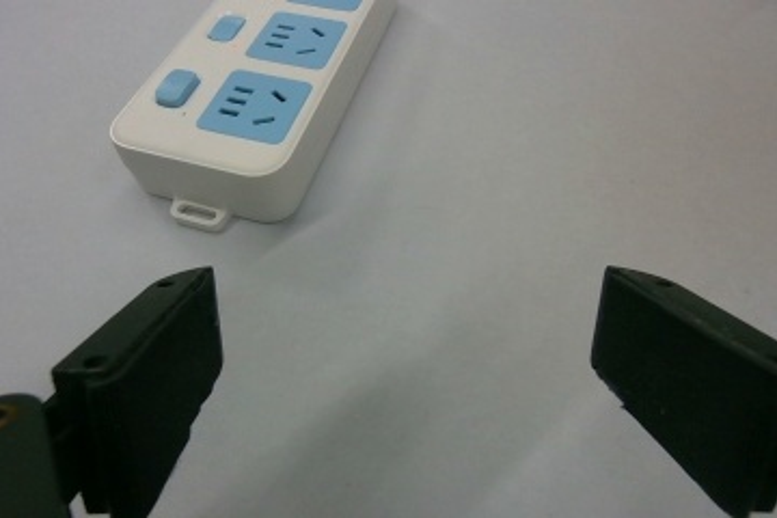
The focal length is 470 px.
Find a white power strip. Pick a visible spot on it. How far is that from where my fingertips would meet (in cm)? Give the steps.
Where the fingertips would meet: pixel (413, 286), depth: about 11.2 cm
White power strip: pixel (223, 130), depth: about 16.6 cm
Forward = object depth - fingertip depth = 16.6 - 11.2 = 5.4 cm
Right of the fingertips: about -6.3 cm
Down from the fingertips: about -5.2 cm
Distance = sqrt(forward^2 + right^2 + down^2) = sqrt(5.4^2 + (-6.3)^2 + (-5.2)^2) = 9.8 cm
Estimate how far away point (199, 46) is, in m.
0.194
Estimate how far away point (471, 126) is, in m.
0.208
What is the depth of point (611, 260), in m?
0.169
